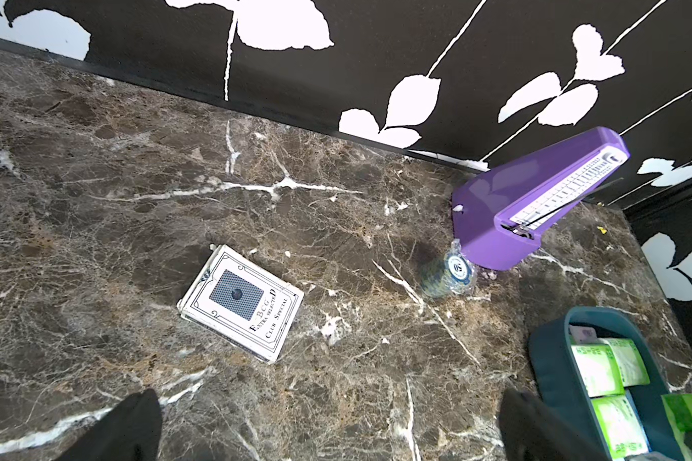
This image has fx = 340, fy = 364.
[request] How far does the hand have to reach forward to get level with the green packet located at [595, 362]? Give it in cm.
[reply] 21
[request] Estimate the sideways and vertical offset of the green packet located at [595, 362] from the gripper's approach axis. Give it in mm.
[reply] right: 298 and down: 229
